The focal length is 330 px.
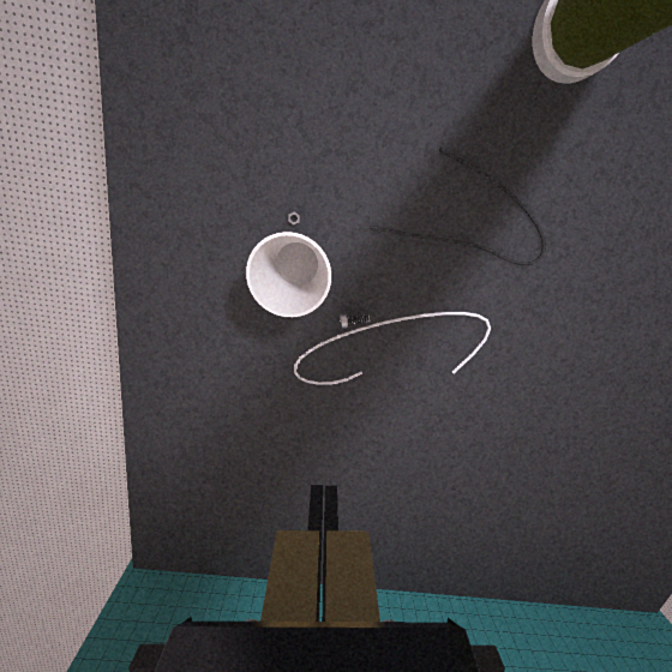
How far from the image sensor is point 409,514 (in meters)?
0.56

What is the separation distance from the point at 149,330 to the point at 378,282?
1.014 ft

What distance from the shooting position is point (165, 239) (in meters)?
0.40

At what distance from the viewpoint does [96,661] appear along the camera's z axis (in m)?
0.46

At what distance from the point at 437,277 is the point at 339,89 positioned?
0.24 meters

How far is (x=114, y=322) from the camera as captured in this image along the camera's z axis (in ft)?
4.03

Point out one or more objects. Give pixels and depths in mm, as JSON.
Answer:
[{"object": "bolt", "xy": [353, 319], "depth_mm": 421}, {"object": "cup", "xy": [288, 274], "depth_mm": 409}]

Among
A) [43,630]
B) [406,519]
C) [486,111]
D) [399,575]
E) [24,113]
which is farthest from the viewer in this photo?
[43,630]

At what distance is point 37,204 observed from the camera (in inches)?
42.74

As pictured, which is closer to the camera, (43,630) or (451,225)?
(451,225)

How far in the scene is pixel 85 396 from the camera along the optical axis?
1334mm

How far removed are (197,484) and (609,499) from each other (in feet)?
2.26

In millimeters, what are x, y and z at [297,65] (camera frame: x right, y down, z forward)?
(-41, -281, 339)

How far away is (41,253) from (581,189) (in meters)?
1.52

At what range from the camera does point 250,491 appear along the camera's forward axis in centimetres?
53.1

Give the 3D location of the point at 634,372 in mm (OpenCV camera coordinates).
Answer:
(432, 53, 473)

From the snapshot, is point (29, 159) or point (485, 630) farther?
point (29, 159)

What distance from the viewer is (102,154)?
1040mm
